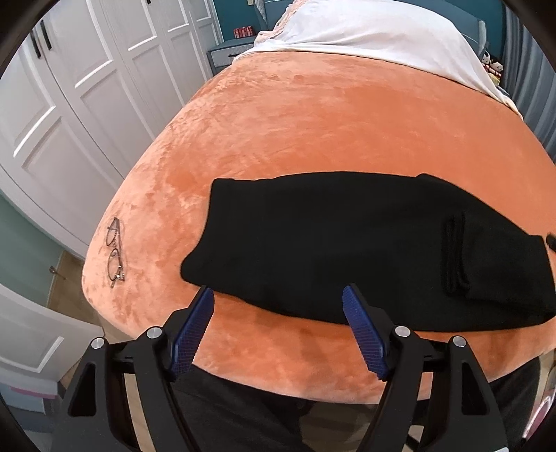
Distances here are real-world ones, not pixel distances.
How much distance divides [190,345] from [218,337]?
0.15m

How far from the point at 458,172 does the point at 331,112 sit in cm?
29.1

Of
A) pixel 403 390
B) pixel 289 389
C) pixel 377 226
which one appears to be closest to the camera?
pixel 403 390

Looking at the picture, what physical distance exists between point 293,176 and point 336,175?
0.06 metres

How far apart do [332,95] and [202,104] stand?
34.6 centimetres

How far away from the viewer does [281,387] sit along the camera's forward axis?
181mm

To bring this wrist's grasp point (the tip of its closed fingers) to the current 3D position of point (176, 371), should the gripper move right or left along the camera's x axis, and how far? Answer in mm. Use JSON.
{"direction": "left", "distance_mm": 38}

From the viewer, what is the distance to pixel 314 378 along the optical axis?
0.18 metres

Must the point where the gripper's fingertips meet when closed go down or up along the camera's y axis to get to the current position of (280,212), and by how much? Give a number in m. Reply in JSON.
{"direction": "up", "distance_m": 0.062}

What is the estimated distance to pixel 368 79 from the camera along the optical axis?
0.50 m

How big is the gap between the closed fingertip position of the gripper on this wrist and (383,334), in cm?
7.2

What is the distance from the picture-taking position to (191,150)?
0.38 m

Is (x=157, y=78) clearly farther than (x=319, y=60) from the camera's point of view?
Yes

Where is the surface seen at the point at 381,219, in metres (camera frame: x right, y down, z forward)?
(0.127, -0.019, 0.250)

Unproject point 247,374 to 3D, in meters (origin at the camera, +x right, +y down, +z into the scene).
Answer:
(-0.034, 0.146, 0.189)

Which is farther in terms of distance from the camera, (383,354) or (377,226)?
(377,226)

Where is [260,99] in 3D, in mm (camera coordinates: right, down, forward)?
(-49, -336, 459)

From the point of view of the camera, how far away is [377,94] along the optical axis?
443mm

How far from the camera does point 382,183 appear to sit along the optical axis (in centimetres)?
27.1

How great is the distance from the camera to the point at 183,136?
40.9 centimetres

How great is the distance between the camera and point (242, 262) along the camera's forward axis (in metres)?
0.24

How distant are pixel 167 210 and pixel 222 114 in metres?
0.28

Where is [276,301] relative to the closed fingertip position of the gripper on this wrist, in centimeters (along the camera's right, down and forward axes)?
(-0.4, 3.5, 8.7)

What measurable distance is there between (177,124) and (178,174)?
0.21 m

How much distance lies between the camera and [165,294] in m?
0.24

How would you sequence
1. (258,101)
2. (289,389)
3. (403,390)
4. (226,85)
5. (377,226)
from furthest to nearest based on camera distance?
(226,85), (258,101), (377,226), (289,389), (403,390)
